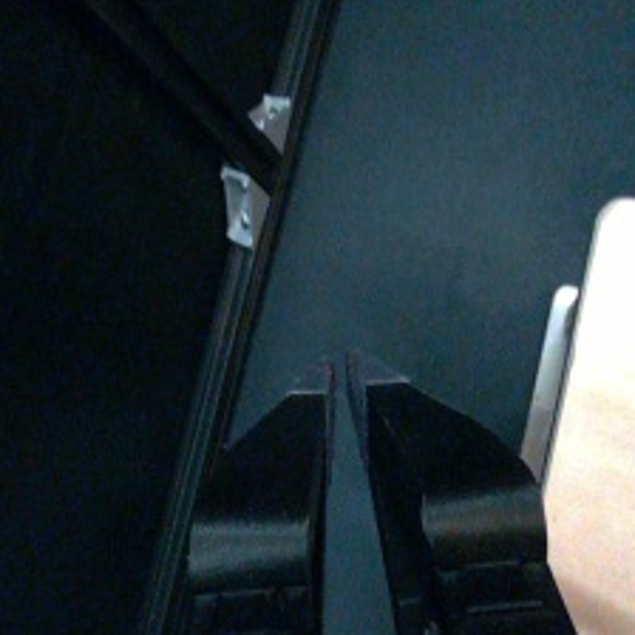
**What depth would a depth sensor at the camera report for the surface at column 579, row 120? Spell it out.**
Three hundred two millimetres.

**Looking at this photo, what's the depth of the surface at column 284, row 333? Spell it out.**
Three hundred sixty-four millimetres.

**which of the surface at column 205, row 174 and the surface at column 55, row 24 does the camera see from farther away**
The surface at column 205, row 174.

**quick q: the surface at column 58, row 211 under 300 millimetres from the cam? (yes/no)**
Yes.

